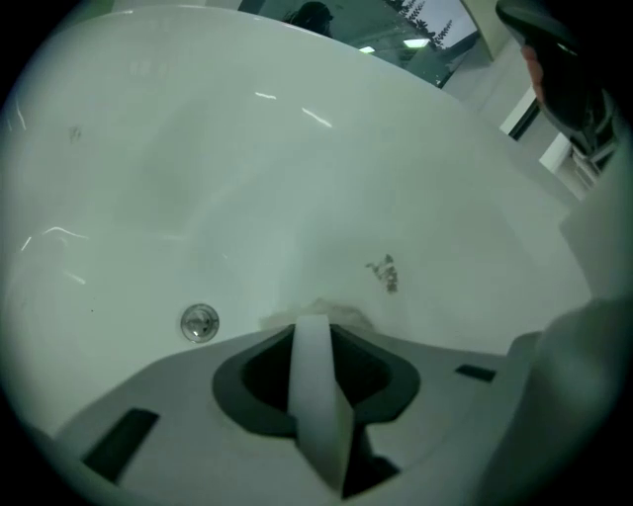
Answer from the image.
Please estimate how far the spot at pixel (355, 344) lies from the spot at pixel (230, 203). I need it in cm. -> 25.0
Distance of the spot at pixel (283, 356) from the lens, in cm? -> 8.0
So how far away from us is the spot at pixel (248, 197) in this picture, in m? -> 0.210
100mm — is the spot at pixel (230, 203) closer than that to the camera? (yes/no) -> no
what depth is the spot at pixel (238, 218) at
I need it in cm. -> 21.5
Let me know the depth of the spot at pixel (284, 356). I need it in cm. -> 8.1
